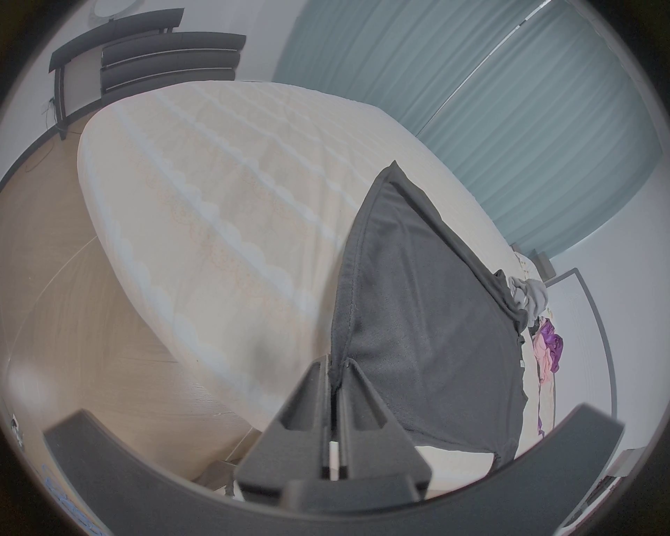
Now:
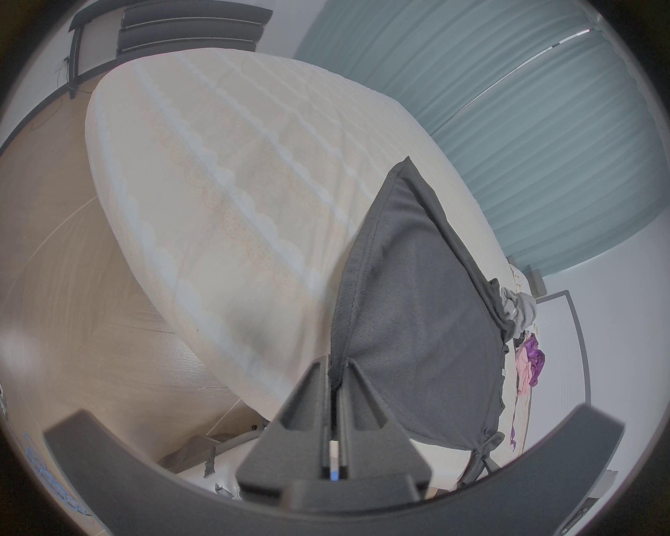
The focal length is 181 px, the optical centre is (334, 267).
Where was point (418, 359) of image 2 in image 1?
[424, 367]
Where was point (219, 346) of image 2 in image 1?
[219, 374]
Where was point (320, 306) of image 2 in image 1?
[314, 326]
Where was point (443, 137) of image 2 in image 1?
[430, 136]
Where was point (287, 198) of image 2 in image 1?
[271, 223]
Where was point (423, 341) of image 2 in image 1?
[428, 347]
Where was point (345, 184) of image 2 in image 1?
[330, 200]
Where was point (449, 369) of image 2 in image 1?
[461, 371]
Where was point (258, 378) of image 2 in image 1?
[259, 402]
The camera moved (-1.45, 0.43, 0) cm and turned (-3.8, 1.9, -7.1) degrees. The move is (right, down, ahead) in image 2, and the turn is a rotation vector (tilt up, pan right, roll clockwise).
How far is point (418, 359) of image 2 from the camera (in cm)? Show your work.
In image 1: (424, 367)
Lens distortion: too large to triangulate
Depth ≈ 16.6 cm
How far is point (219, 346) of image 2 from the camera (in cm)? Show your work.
In image 1: (219, 374)
Lens distortion: too large to triangulate
Depth ≈ 10.0 cm
